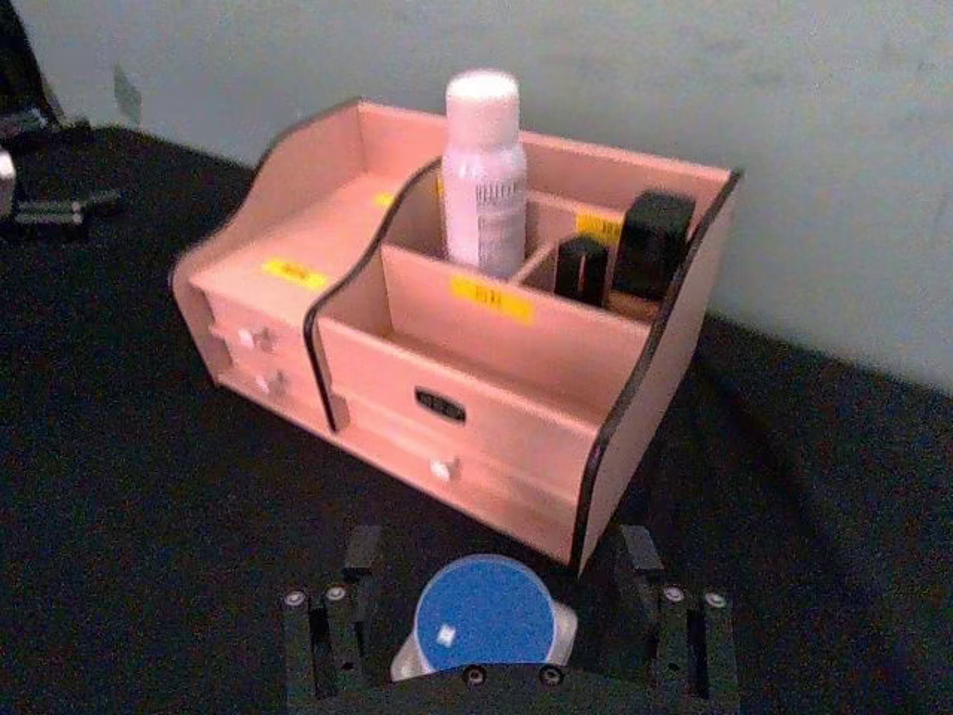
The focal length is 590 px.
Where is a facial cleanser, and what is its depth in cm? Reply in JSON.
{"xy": [486, 166], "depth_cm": 28.5}
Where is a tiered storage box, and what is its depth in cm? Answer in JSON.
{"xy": [447, 373], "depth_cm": 27.4}
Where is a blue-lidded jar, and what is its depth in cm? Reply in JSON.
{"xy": [486, 612], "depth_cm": 22.1}
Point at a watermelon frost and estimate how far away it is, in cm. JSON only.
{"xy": [652, 237], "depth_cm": 26.2}
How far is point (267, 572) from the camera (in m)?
0.30
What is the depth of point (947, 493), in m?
0.32
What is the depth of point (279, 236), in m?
0.39
